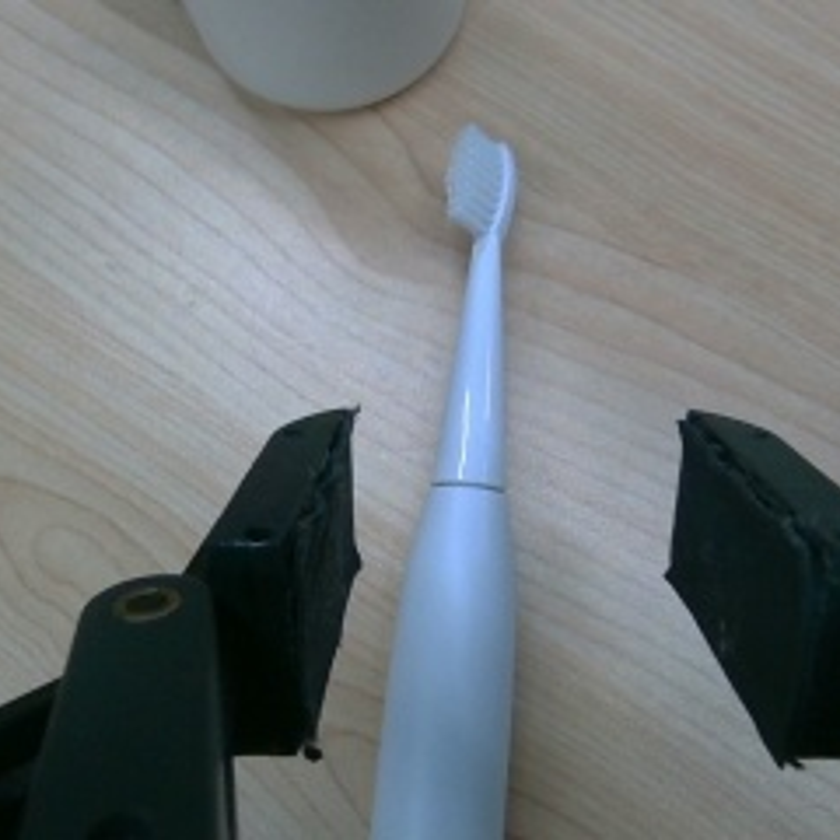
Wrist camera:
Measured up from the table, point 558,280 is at 0.0 cm.
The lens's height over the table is 16.8 cm.
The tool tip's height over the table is 5.7 cm.
